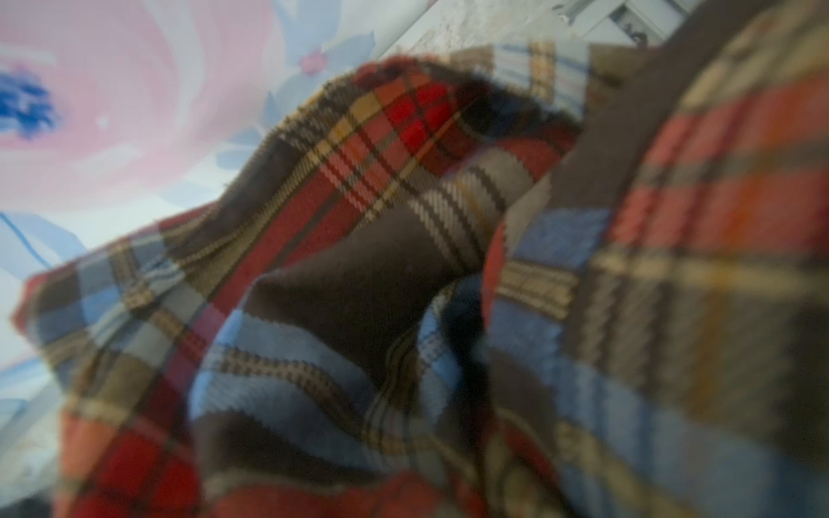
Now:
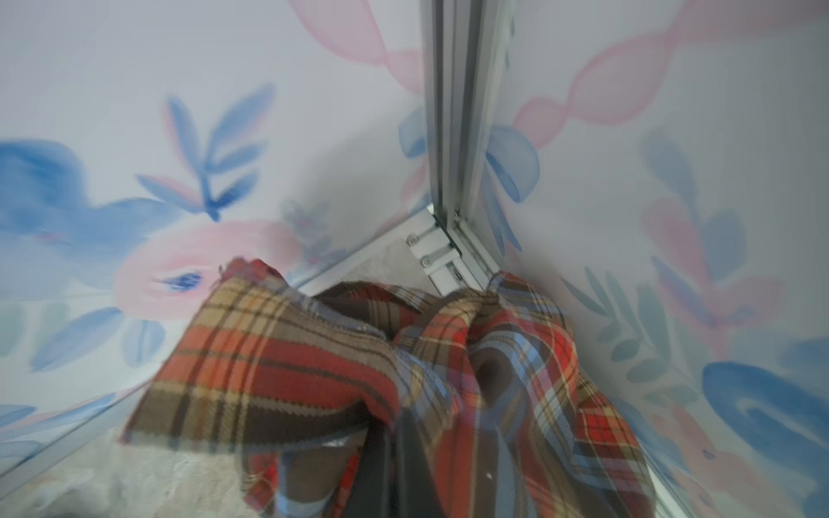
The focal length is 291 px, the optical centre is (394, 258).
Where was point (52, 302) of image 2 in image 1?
out of view
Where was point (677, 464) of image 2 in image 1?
out of view
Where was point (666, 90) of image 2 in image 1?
out of view
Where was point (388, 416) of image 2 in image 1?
moved
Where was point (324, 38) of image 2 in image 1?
out of view
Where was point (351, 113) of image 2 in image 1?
out of view
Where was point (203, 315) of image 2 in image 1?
moved
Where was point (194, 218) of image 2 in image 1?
out of view
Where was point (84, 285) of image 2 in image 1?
out of view
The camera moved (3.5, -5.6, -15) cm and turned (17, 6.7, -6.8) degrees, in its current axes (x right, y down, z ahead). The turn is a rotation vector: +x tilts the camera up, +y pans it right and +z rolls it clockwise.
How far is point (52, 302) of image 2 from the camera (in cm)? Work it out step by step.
Same point in image 1: out of view, so can't triangulate
Depth ≈ 19.6 cm
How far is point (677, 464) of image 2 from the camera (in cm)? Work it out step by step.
Same point in image 1: out of view, so can't triangulate
Depth ≈ 22.2 cm
